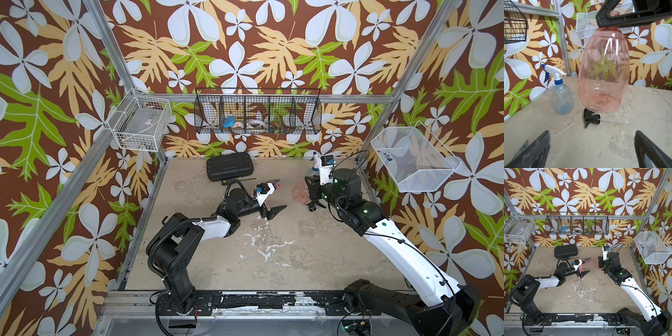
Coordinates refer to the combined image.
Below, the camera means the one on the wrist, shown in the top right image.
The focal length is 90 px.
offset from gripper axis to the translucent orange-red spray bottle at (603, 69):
1.6 centimeters right, 4.4 centimeters up.
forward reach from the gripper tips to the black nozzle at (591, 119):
19.1 centimeters.
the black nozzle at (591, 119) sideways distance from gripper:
0.3 centimeters left.
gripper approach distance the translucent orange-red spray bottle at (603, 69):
6.3 centimeters.
